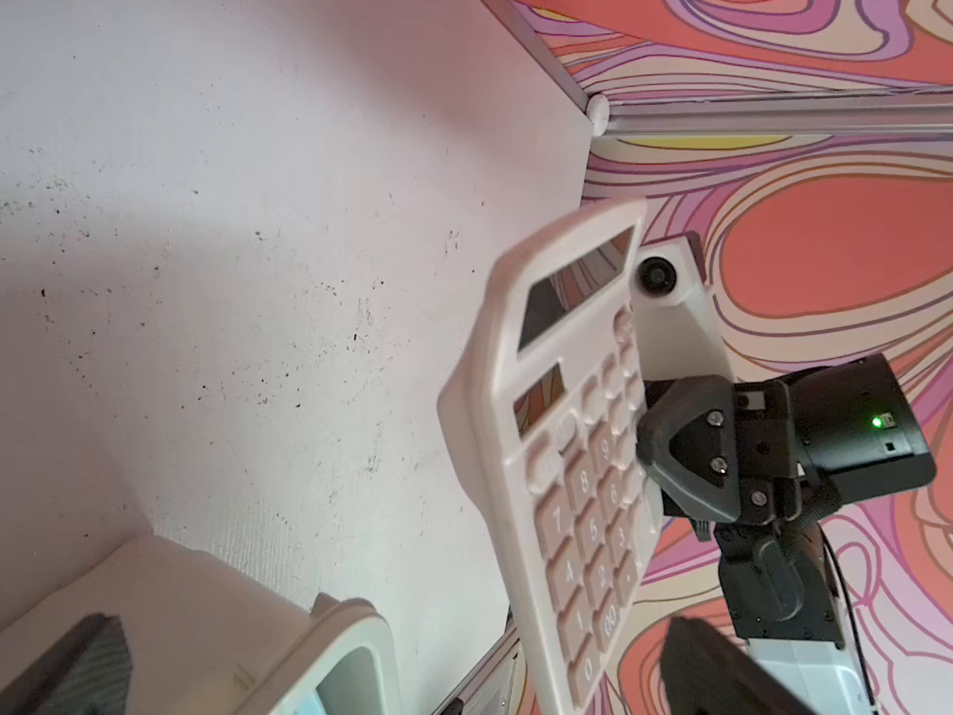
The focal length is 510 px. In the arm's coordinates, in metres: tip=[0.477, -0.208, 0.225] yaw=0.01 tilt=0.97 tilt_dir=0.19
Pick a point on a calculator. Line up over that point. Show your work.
Calculator: pixel (559, 463)
Going straight down, the gripper lands at: (3, 397)
Gap right in the picture ≈ 0.084 m
Gap up in the picture ≈ -0.004 m
Picture right, in the arm's axes = (cos(yaw), sin(yaw)) = (cos(0.01), sin(0.01)) = (1.000, 0.010)
Picture up, in the arm's axes = (-sin(yaw), cos(yaw)) = (-0.010, 1.000)
Move = gap right * picture right + gap up * picture up = 0.084 * (1.000, 0.010) + (-0.004) * (-0.010, 1.000) = (0.084, -0.003) m
Goal = tip + move = (0.477, -0.208) + (0.084, -0.003) = (0.561, -0.211) m
Distance to move = sqrt(0.084^2 + (-0.003)^2) = 0.084 m
Lined up before the move (within 0.02 m)? 0.084 >= 0.02, so no
